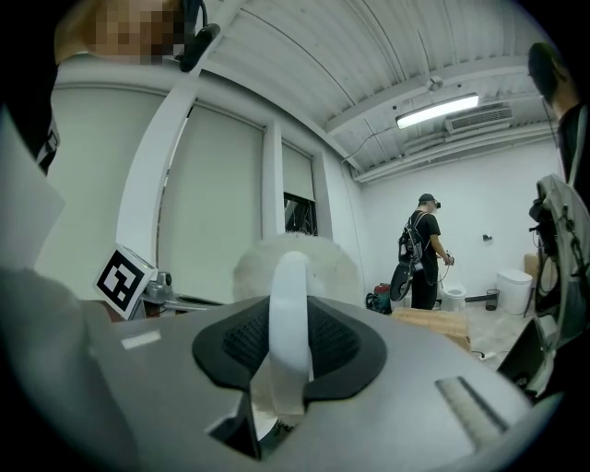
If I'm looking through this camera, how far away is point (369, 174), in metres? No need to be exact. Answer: Roughly 2.34 metres from the viewpoint.
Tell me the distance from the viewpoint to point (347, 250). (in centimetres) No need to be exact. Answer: I'd say 188 centimetres.
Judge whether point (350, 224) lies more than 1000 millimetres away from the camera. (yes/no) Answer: yes
